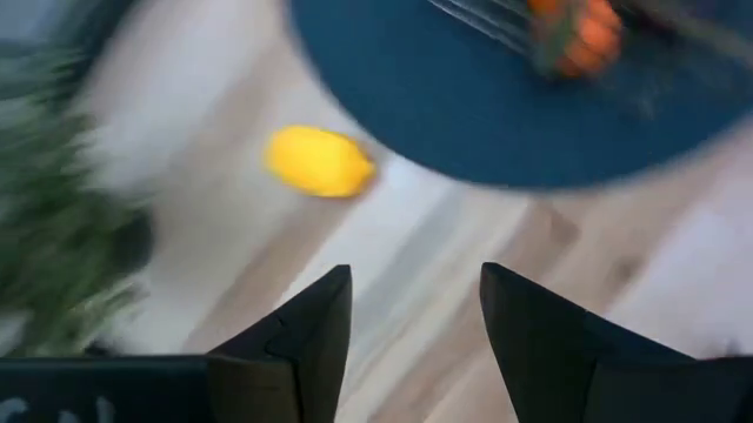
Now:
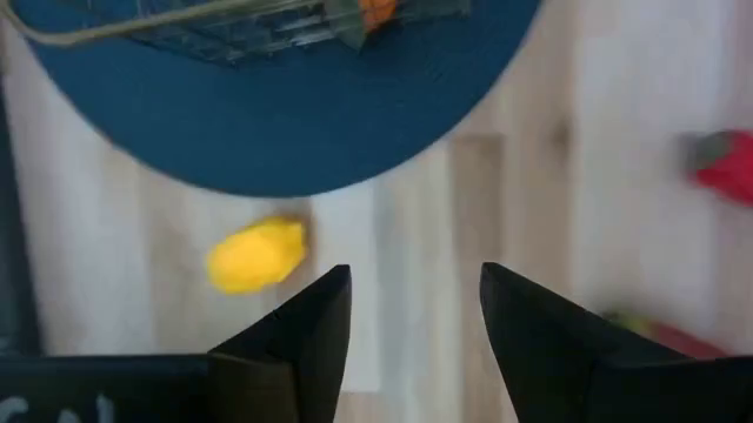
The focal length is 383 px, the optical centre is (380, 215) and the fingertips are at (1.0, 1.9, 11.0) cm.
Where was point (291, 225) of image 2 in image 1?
[364, 160]
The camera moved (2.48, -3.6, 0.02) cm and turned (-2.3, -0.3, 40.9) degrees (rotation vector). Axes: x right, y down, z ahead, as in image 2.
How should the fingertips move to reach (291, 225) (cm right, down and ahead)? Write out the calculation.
Match in image 1: (364, 160)
Lens distortion: small
Without the rotation = (364, 160) rotated by (2.3, 0.3, -40.9) degrees = (328, 169)
Parallax in y = 169 − 225 = -56 px
Pixels from centre = 169 − 215 = -46 px
Depth = (focal length × move down − pixels from centre × move ahead) / parallax = (383 × (-3.6) − (-46) × 0.02) / (-56) = (-1378.8 − (-0.92)) / (-56) = -1377.88 / (-56) = 24.6 cm
Right of the camera = (x − centre x) × depth / focal length = (291 − 380) × 24.6 / 383 = -5.7 cm
Down from the camera = (y − centre y) × depth / focal length = (225 − 215) × 24.6 / 383 = 0.6 cm
Offset = (right, down, depth) − fingertips = (-5.7, 0.6, 24.6) − (1.0, 1.9, 11.0) = (-6.7, -1.3, 13.6) cm
If I closed now, would that point be between the fingertips? no
